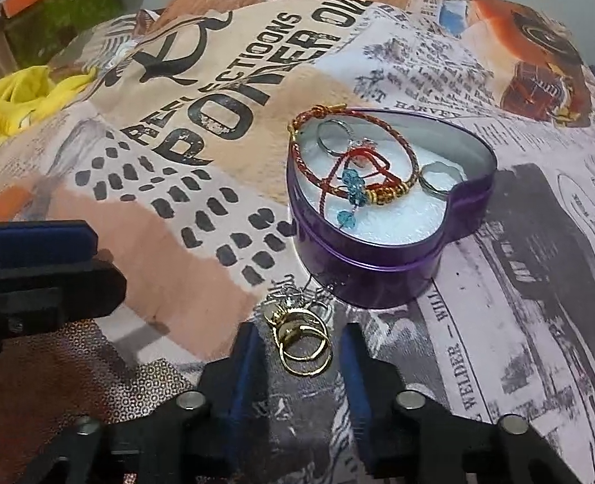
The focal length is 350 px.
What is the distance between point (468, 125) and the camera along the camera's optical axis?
0.206 m

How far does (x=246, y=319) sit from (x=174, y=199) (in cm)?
6.6

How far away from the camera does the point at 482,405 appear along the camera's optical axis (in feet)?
0.327

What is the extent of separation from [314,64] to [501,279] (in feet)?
0.595

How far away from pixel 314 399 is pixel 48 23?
165.9 cm

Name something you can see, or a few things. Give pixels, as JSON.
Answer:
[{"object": "gold rings", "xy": [303, 347]}]

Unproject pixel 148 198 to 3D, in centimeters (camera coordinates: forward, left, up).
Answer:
(15.1, 6.9, 2.0)

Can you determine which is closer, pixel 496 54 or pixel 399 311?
pixel 399 311

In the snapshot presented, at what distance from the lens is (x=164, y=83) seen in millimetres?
227

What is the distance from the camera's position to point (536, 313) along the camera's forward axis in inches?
4.72

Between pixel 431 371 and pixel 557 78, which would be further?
pixel 557 78

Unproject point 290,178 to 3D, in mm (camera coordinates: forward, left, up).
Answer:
(144, 3, 27)

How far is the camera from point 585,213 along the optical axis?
0.509 ft

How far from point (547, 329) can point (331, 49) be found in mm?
248

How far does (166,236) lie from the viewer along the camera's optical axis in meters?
0.144

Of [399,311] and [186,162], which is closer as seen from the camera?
[399,311]

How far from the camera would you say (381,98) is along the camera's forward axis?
0.229m

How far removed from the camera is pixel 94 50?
2.579ft
